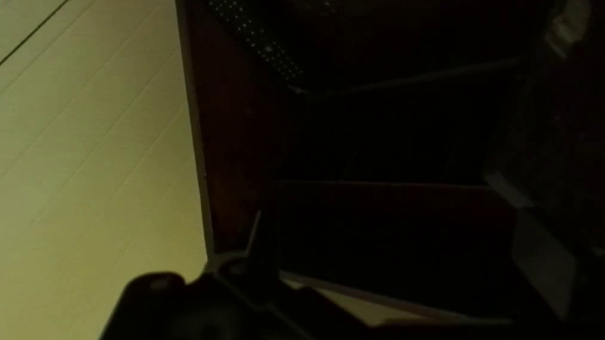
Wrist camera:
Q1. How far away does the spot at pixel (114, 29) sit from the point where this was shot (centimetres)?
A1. Around 81.9 centimetres.

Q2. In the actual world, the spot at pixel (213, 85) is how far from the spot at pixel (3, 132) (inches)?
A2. Around 17.0 inches.

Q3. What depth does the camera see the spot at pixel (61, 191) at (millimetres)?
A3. Around 771 millimetres.

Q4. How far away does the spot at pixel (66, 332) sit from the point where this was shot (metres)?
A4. Around 0.781 metres.

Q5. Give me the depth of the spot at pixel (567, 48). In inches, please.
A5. Around 8.5 inches.

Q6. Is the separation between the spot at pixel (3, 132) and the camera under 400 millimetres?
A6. No.

